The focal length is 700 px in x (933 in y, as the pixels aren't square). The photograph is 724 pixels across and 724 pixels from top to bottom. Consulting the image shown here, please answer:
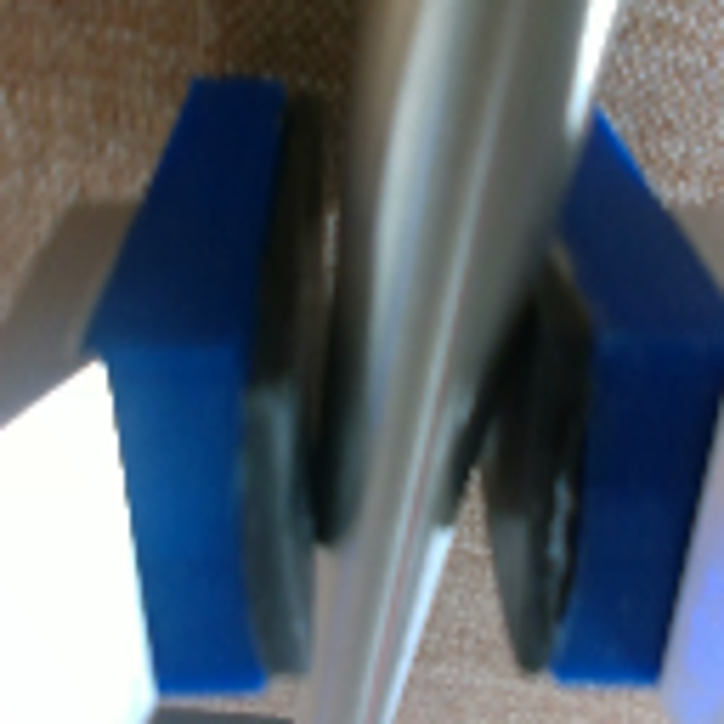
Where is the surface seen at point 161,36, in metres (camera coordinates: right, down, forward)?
(-0.019, -0.023, 0.066)

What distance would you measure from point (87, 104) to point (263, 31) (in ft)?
0.060

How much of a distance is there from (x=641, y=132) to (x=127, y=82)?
0.163 feet

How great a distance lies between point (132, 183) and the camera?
0.072 m

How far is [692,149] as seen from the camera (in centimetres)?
6.9

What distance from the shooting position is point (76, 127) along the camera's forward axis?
7.0 cm

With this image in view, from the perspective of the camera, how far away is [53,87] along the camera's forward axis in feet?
0.223

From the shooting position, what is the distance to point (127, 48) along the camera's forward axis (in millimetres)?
66

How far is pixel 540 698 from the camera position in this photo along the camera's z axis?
0.144 meters

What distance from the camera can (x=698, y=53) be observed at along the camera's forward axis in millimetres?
64

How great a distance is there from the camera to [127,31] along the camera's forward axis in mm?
66

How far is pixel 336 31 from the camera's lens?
6.6 cm

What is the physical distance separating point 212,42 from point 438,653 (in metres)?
0.099

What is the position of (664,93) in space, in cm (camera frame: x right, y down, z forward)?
(2.8, -1.9, 6.6)

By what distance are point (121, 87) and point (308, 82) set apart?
0.018 meters

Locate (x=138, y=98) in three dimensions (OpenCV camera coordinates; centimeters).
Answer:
(-2.2, -1.9, 6.9)
